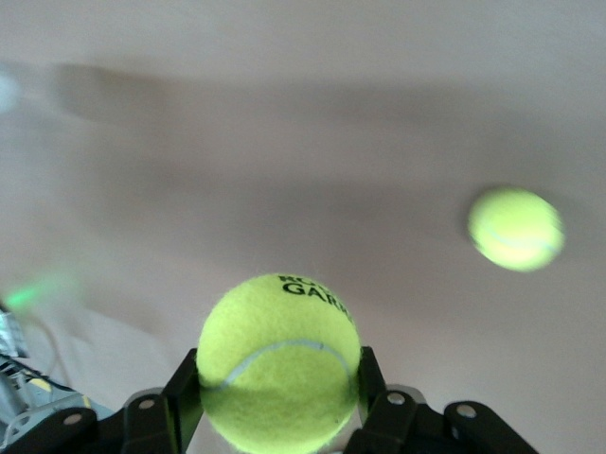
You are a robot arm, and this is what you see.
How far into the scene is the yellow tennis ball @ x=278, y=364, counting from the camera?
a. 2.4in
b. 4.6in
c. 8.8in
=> b.
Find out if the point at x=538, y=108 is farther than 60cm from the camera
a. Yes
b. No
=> b.
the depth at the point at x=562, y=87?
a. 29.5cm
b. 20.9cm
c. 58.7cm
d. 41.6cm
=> a.
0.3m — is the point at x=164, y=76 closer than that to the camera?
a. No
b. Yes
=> a.
